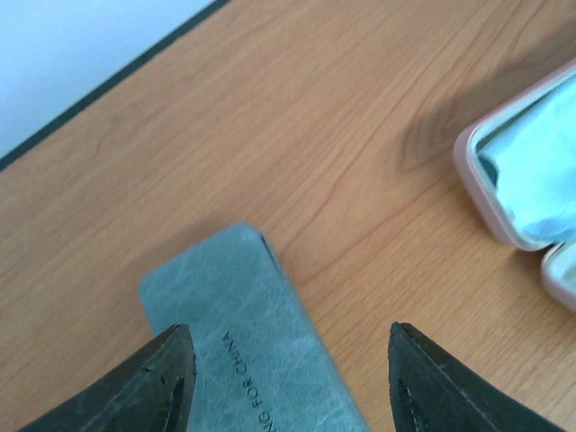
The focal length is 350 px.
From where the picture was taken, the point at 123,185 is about 234 mm away.
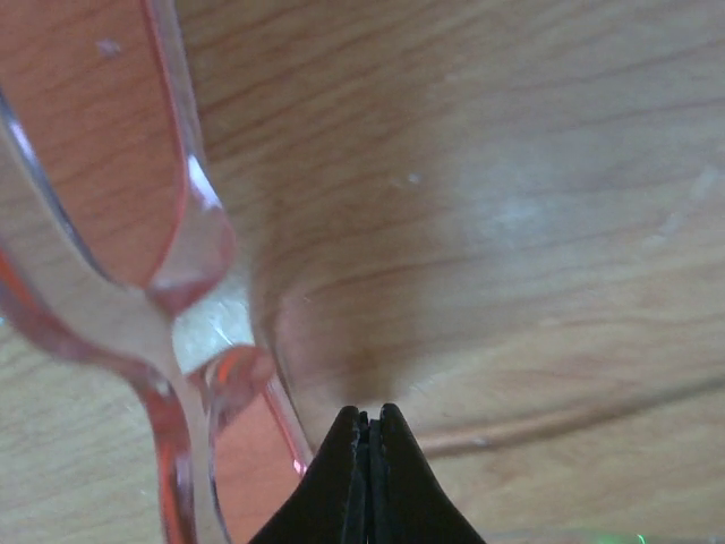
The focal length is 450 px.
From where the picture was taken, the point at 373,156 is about 73 mm away.
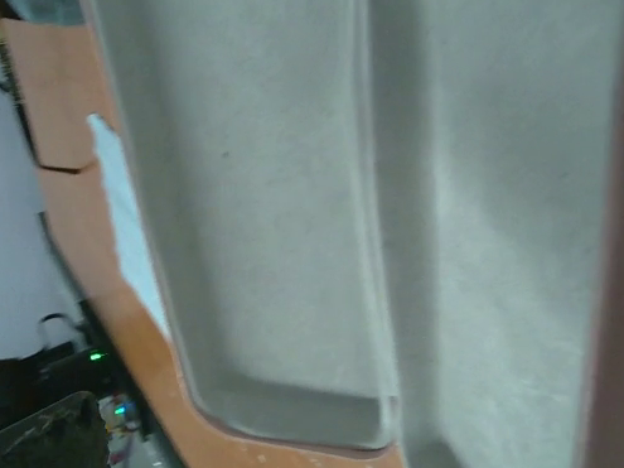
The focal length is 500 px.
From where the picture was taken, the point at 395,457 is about 157 mm away.
